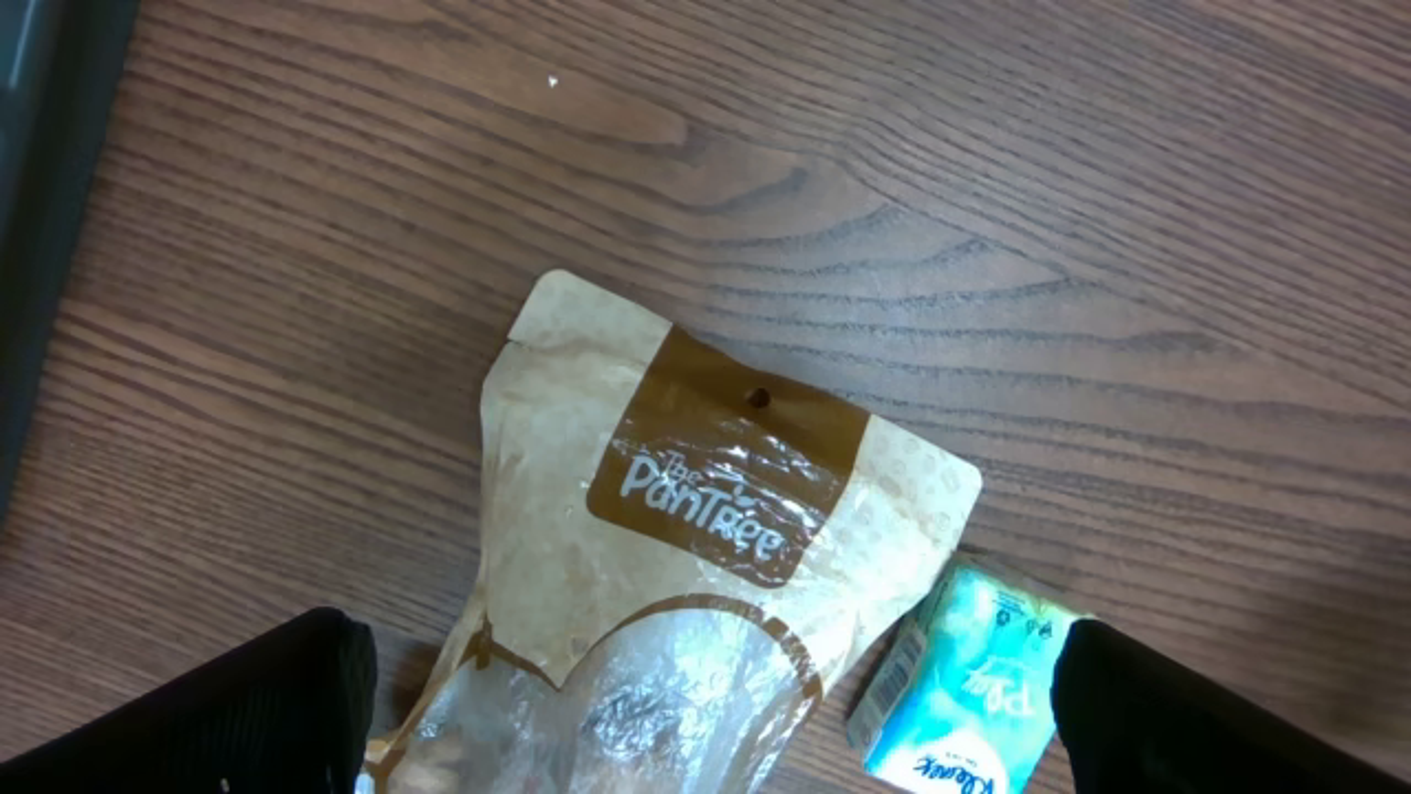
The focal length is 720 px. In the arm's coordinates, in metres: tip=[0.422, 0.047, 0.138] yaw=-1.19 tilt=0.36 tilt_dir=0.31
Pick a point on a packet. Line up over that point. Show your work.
Packet: pixel (722, 519)
Going straight down, the gripper lands at: (693, 472)
Gap right in the picture ≈ 0.009 m
Gap up in the picture ≈ -0.015 m
Picture right, in the arm's axes = (cos(yaw), sin(yaw)) = (cos(-1.19), sin(-1.19)) = (0.372, -0.928)
Picture up, in the arm's axes = (-sin(yaw), cos(yaw)) = (0.928, 0.372)
Move = gap right × picture right + gap up × picture up = 0.009 × (0.372, -0.928) + (-0.015) × (0.928, 0.372) = (-0.011, -0.014) m
New position = tip + move = (0.422, 0.047) + (-0.011, -0.014) = (0.411, 0.033) m
Distance to move = √((-0.011)² + (-0.014)²) = 0.018 m
Already lined up (within 0.02 m)? 0.018 < 0.02, so yes
